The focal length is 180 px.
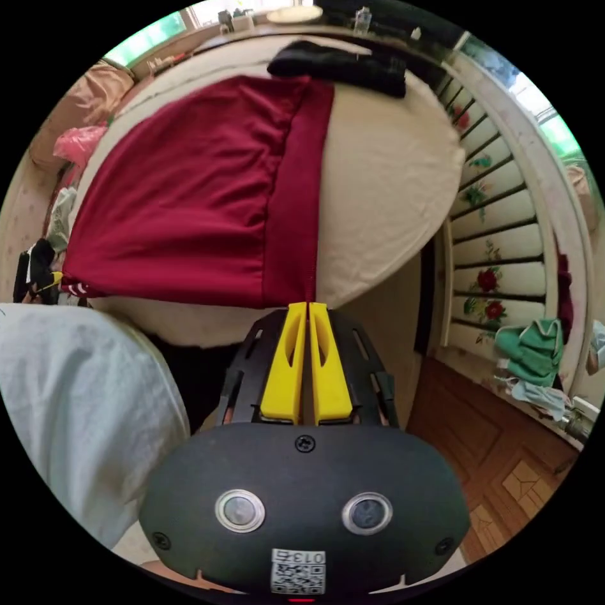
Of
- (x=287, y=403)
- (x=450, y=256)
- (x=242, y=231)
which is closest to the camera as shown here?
(x=287, y=403)

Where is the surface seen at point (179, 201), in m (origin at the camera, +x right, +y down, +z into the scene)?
(-0.176, -0.146, 0.197)

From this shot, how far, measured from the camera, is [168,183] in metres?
0.19

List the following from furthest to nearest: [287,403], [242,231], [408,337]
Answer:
[408,337] → [242,231] → [287,403]

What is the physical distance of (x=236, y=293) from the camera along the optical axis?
0.612ft

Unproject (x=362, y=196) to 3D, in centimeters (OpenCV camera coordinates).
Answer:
(7.9, -14.2, 20.8)

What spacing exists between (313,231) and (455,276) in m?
0.74

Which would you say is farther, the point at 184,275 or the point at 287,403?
the point at 184,275

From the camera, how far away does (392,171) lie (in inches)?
8.04

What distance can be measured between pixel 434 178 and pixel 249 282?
329mm

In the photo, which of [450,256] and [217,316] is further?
[450,256]

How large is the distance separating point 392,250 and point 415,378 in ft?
3.50

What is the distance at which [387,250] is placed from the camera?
0.21 metres

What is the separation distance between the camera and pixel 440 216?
0.678 feet

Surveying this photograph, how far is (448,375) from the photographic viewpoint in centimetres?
64.7

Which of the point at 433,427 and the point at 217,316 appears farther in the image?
the point at 433,427

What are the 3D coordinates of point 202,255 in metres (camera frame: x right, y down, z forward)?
(-0.121, -0.057, 0.193)

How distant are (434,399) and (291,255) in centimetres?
107.0

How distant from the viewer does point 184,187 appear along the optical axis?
0.20 m

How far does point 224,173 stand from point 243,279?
15.8 centimetres

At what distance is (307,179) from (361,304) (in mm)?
852

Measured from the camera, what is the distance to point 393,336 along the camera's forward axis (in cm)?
94.6

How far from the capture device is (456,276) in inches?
22.61
